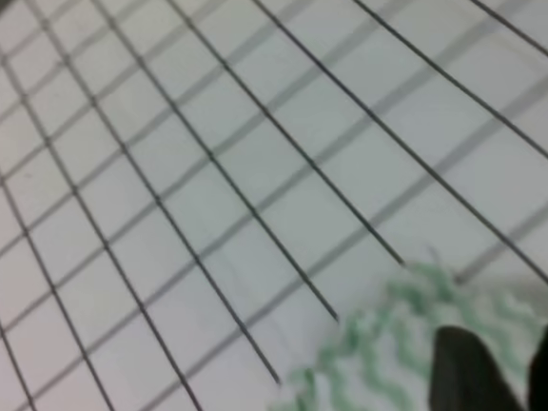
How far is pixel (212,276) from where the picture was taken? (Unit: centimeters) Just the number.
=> 28.9
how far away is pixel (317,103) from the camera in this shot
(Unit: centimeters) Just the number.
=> 31.3
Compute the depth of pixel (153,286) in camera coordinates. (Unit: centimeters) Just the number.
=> 29.7
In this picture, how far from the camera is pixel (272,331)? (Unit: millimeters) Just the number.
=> 270
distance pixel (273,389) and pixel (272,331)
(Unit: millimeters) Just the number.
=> 26
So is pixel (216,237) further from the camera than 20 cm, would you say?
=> yes
